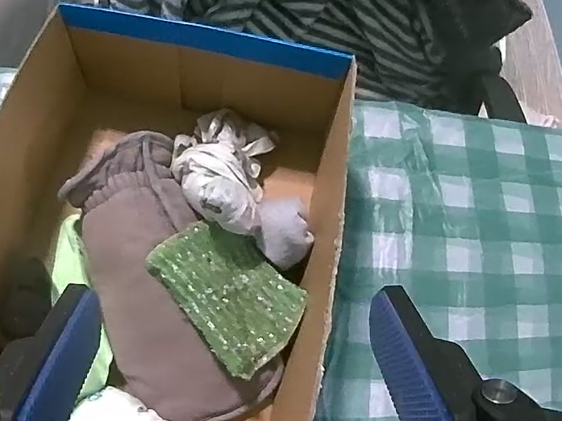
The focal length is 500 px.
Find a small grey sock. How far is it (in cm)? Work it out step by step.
Position in the image: (285, 232)
Opposite edges: (273, 199), (292, 267)
Apparent size = √((292 − 273)² + (267 − 199)²) = 71 px
Physical size ≈ 4.8 cm
Depth = focal length × physical size ÷ apparent size = 500 × 4.8 ÷ 71 = 33.8 cm
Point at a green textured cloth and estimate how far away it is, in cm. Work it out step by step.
Position in the image: (231, 298)
Opposite edges: (174, 234), (282, 350)
Apparent size = √((282 − 174)² + (350 − 234)²) = 158 px
Physical size ≈ 10.4 cm
Depth = focal length × physical size ÷ apparent size = 500 × 10.4 ÷ 158 = 32.9 cm
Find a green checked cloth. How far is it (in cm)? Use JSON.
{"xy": [494, 232], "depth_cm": 39.3}
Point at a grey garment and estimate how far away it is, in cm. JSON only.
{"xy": [147, 289], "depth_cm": 31.2}
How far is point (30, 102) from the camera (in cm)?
34.0
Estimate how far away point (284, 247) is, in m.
0.326
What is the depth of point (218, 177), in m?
0.321
